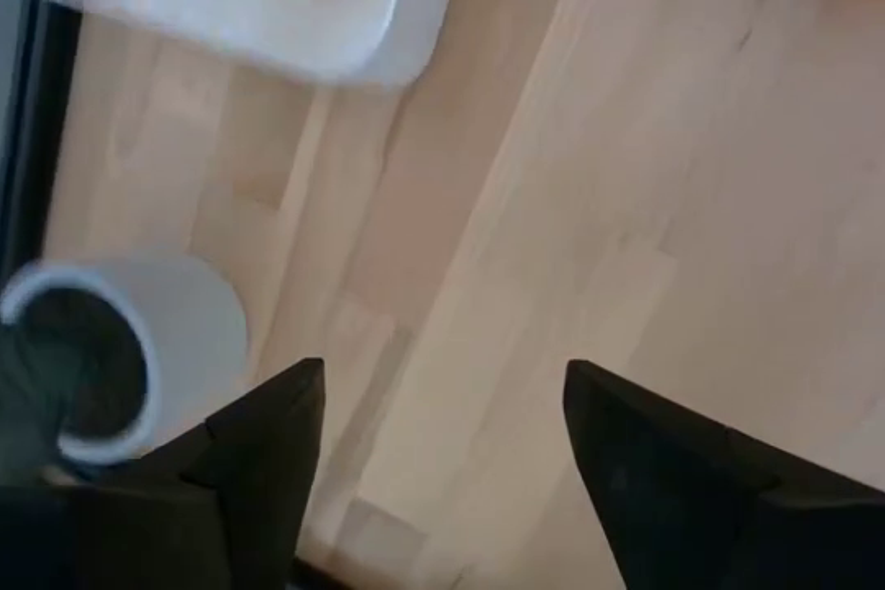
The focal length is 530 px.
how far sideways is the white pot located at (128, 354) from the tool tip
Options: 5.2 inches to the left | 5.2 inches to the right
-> 5.2 inches to the left
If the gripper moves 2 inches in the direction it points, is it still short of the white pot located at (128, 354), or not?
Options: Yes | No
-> Yes
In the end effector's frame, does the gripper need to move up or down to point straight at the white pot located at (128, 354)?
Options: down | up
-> down
